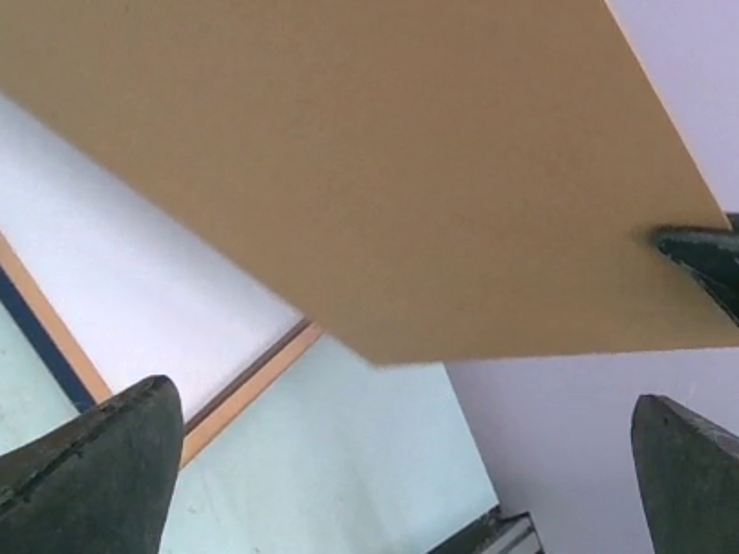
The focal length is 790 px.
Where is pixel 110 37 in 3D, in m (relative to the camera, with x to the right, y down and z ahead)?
(-0.118, -0.109, 0.370)

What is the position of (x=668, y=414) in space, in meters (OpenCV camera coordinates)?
(0.048, 0.022, 0.123)

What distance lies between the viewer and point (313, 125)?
377 millimetres

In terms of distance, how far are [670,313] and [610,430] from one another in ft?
1.675

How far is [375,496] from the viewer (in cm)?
71.4

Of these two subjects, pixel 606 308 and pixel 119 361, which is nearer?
pixel 606 308

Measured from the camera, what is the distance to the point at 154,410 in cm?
13.4

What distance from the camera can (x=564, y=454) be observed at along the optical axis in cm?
91.6

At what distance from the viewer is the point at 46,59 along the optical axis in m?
0.395

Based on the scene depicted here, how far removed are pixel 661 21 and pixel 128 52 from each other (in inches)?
26.13

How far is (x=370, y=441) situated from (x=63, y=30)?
1.577 ft

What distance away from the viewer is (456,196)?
0.390 m

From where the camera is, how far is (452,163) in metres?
0.369

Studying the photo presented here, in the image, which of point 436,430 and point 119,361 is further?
point 436,430

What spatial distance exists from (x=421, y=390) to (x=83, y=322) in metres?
0.427

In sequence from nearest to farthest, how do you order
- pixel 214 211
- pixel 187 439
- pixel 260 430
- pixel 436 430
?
pixel 214 211
pixel 187 439
pixel 260 430
pixel 436 430

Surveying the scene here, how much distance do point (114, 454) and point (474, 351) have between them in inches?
16.54

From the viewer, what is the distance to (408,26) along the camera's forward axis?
1.016 feet

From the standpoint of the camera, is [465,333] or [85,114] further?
[465,333]

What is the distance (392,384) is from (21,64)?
511 millimetres

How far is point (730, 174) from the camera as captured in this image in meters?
0.819

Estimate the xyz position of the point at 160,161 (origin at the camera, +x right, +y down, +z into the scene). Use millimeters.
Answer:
(-115, -63, 443)

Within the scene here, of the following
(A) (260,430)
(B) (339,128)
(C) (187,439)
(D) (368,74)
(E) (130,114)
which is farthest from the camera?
(A) (260,430)
